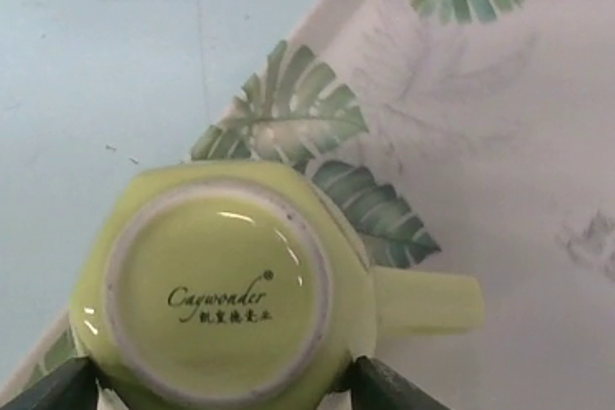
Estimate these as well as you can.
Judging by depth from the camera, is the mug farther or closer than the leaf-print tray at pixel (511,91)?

Closer

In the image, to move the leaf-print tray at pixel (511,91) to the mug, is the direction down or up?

Down

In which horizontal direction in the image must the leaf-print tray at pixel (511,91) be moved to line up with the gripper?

Left

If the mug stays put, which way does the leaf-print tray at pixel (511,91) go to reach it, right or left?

Left

